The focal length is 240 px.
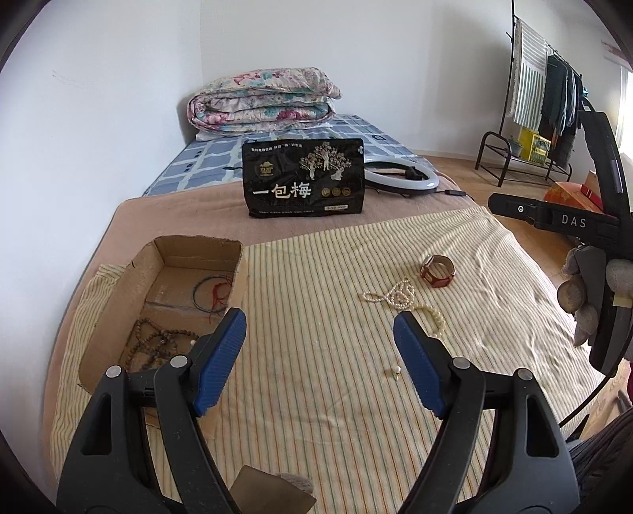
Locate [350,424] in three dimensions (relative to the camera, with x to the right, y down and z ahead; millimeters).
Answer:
(34, 181, 205)

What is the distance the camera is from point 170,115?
0.80 meters

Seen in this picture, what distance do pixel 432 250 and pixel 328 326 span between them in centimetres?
23.8

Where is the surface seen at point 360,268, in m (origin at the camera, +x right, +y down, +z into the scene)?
(0.066, 0.029, 0.375)

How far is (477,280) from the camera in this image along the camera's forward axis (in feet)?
1.15

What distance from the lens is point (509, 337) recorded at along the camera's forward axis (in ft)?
0.86

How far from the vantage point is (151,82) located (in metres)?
0.58

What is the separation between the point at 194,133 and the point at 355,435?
1.44 m

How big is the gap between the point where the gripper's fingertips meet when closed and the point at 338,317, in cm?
18.6

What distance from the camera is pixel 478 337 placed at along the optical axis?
0.901ft

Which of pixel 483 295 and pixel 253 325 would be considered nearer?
pixel 253 325

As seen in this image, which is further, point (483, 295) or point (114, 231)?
point (114, 231)

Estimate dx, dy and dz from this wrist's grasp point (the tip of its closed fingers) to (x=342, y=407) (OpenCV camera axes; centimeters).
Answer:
(2.6, 13.2, 8.8)

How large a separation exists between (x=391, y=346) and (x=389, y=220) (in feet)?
0.92

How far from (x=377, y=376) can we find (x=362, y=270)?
0.17 meters

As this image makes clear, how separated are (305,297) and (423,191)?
0.41 metres

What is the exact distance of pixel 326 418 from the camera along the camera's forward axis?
0.21 metres

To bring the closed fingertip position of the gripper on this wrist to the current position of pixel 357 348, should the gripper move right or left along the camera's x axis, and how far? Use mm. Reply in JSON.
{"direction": "right", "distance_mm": 48}

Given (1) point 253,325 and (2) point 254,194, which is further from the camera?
(2) point 254,194

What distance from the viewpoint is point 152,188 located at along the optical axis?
0.65 meters

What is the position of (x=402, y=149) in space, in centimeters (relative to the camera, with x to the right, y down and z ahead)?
(35.7, -42.1, 92.0)

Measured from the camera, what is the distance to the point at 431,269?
1.219 feet

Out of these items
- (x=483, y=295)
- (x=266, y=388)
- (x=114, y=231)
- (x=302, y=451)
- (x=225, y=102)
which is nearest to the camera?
(x=302, y=451)

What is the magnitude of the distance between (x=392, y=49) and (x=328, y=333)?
1.84m

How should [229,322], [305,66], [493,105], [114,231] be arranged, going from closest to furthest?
[229,322] → [114,231] → [305,66] → [493,105]

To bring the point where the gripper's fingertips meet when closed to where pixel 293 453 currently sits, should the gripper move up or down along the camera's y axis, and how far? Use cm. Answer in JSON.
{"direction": "down", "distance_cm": 16.8}

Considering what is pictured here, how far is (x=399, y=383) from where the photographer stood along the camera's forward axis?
237 millimetres
